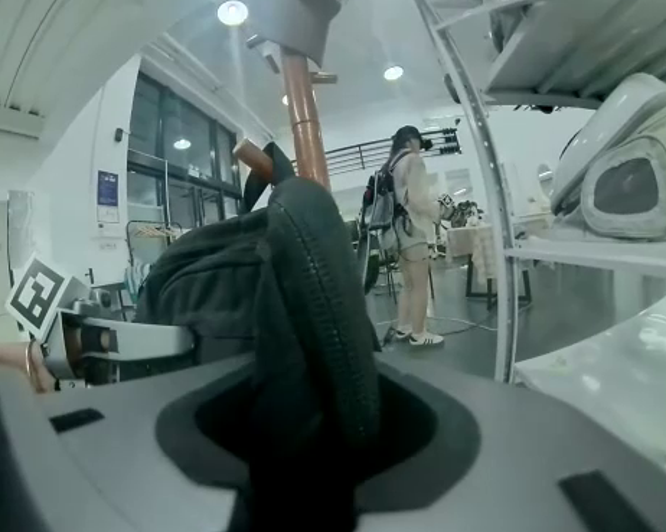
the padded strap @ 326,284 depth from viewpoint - 0.080 meters
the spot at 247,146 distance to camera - 0.142 meters
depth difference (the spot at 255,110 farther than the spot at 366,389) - 4.359 meters
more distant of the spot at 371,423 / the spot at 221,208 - the spot at 221,208
